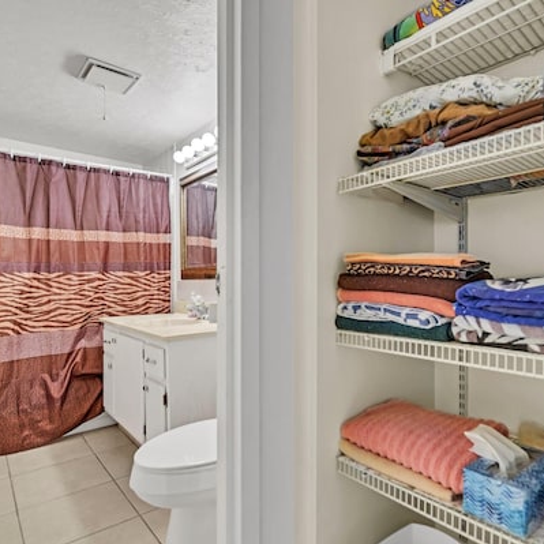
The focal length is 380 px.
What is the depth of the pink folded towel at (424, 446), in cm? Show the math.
Endpoints: (340, 426), (462, 487)
Real size ≈ 31.2 cm
Apparent size = √((462 − 340)² + (487 − 426)²) = 136 px
Depth = focal length × real size / apparent size = 380 × 31.2 / 136 = 87.2 cm
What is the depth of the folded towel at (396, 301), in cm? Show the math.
Endpoints: (335, 292), (454, 309)
Real size ≈ 26.8 cm
Apparent size = √((454 − 335)² + (309 − 292)²) = 120 px
Depth = focal length × real size / apparent size = 380 × 26.8 / 120 = 84.9 cm
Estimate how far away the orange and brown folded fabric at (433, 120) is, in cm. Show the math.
Endpoints: (359, 146), (487, 104)
Real size ≈ 31.3 cm
Apparent size = √((487 − 359)² + (146 − 104)²) = 135 px
Depth = focal length × real size / apparent size = 380 × 31.3 / 135 = 88.1 cm
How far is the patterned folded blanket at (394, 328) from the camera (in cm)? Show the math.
Endpoints: (335, 325), (451, 332)
Real size ≈ 26.3 cm
Apparent size = √((451 − 335)² + (332 − 325)²) = 116 px
Depth = focal length × real size / apparent size = 380 × 26.3 / 116 = 86.2 cm
